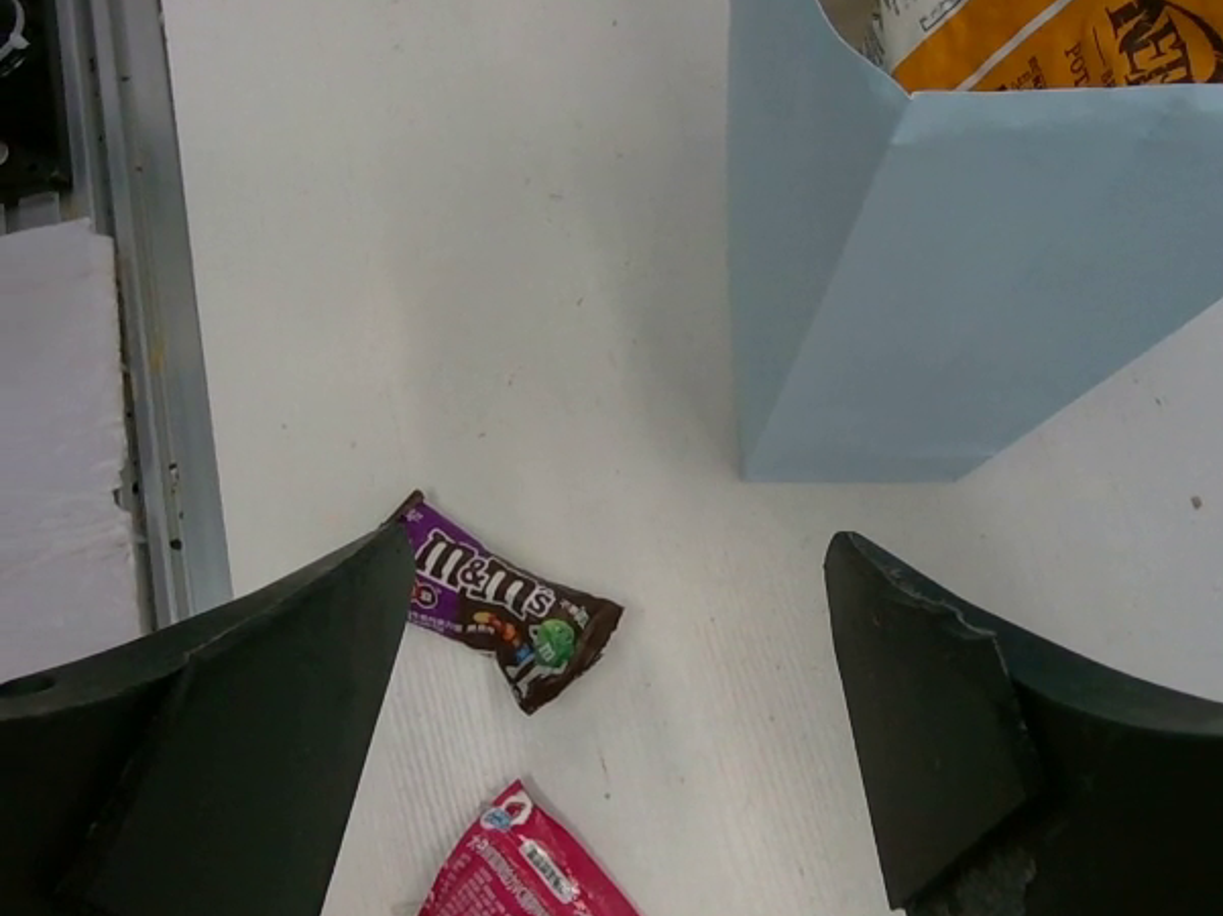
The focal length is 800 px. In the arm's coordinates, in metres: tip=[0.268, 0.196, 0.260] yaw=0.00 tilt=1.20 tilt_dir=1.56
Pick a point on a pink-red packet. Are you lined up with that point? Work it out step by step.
Pink-red packet: pixel (517, 878)
Going straight down, the gripper lands at: (619, 655)
Error right in the picture ≈ -0.043 m
Error up in the picture ≈ -0.097 m
Picture right, in the arm's axes = (cos(yaw), sin(yaw)) = (cos(0.00), sin(0.00)) = (1.000, 0.000)
Picture up, in the arm's axes = (-sin(yaw), cos(yaw)) = (0.000, 1.000)
Move = error right * picture right + error up * picture up = -0.043 * (1.000, 0.000) + (-0.097) * (0.000, 1.000) = (-0.043, -0.097) m
Goal = tip + move = (0.268, 0.196) + (-0.043, -0.097) = (0.225, 0.099) m
Distance to move = sqrt((-0.043)^2 + (-0.097)^2) = 0.106 m
Lined up (within 0.02 m)? 0.106 >= 0.02, so no
